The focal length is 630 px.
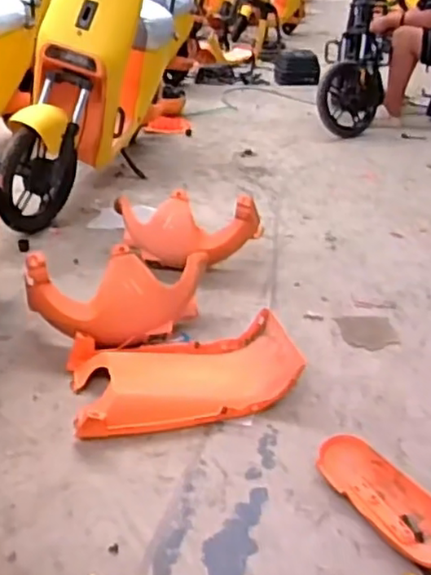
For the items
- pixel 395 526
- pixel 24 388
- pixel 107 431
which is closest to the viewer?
pixel 395 526

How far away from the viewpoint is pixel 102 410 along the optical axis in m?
1.203

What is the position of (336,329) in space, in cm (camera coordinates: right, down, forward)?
(30.7, 10.5, 164.5)

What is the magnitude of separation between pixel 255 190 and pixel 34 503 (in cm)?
164.5

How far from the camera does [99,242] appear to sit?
216.5 centimetres

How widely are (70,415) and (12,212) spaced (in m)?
0.955

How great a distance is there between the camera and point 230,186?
99.05 inches

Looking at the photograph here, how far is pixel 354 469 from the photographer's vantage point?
118.4 centimetres

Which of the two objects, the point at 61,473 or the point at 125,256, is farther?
the point at 125,256

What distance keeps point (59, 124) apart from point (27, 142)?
0.116 meters

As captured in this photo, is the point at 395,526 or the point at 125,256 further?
the point at 125,256

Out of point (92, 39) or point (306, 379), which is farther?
point (92, 39)

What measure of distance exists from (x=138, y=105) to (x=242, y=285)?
1.177m

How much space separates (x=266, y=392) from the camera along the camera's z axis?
1312 mm

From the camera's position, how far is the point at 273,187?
8.363ft

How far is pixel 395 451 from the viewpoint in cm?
126.9

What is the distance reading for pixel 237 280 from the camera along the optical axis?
5.997 ft

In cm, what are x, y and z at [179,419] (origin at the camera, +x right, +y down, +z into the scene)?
(-7.1, 25.4, 126.2)

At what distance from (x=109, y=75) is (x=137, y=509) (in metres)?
1.428

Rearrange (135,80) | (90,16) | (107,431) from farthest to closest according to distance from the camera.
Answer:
(135,80) → (90,16) → (107,431)

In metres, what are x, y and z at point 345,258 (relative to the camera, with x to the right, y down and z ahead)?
(0.399, -0.091, 1.982)

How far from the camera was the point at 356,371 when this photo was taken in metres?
1.479

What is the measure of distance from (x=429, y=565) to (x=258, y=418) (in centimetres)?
40.6
